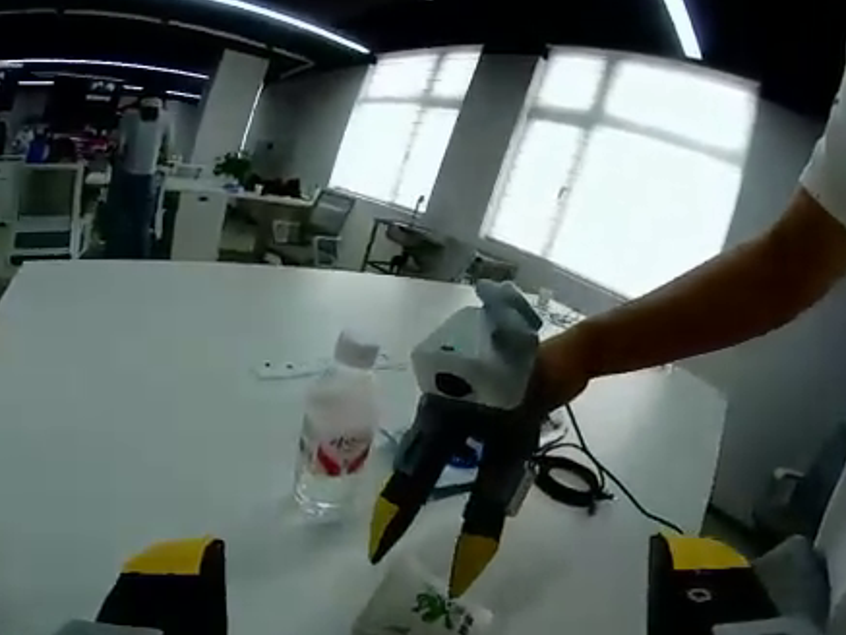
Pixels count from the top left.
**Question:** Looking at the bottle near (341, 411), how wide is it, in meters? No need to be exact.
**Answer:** 0.06 meters

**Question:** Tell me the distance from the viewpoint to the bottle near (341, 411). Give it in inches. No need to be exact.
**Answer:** 12 inches

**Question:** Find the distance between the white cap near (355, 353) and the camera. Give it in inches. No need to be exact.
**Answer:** 12 inches

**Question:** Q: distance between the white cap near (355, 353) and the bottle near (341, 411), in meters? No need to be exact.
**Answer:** 0.05 meters

